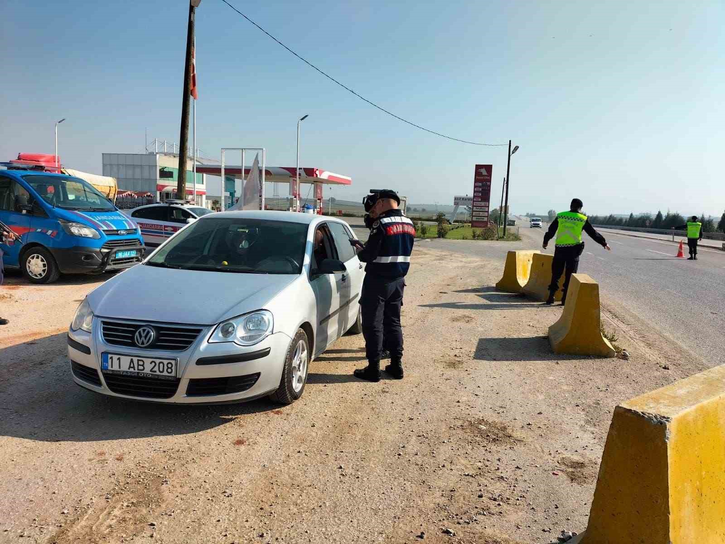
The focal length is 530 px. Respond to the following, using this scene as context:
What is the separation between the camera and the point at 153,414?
4047mm

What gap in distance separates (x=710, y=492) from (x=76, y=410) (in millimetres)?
4088

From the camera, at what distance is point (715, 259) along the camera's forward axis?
2141 cm

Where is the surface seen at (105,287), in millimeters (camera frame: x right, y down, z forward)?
(-2068, 126, 4309)

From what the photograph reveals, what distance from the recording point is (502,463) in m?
3.55

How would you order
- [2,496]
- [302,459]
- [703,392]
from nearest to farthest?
[703,392] → [2,496] → [302,459]

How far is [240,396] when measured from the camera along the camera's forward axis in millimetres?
3824

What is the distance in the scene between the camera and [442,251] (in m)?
21.6

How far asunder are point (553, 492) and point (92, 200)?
32.1 ft

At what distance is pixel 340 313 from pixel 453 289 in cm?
593

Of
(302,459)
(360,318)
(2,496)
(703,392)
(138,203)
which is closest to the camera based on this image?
(703,392)

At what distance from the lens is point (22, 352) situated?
5438 mm

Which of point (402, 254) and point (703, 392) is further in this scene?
point (402, 254)

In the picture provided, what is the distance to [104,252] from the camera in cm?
943

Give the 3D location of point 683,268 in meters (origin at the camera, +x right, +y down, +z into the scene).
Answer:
(10.03, -0.11, 16.69)

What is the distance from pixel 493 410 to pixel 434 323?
3.24m

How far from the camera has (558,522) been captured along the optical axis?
9.50 feet

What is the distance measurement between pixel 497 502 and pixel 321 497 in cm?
101

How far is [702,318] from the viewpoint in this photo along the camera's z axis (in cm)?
865

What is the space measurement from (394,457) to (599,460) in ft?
4.68

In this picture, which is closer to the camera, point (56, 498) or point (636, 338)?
point (56, 498)

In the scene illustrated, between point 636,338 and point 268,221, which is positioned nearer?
point 268,221

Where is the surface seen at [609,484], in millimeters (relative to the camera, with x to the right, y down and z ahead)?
(1081, 932, 2344)
